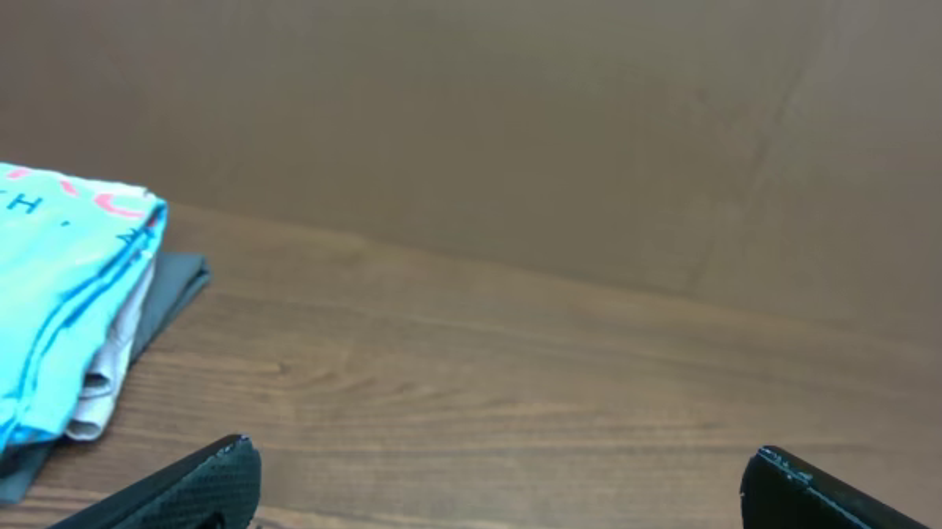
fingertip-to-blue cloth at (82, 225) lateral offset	268 mm to the left.
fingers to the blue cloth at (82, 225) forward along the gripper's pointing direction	233 mm.
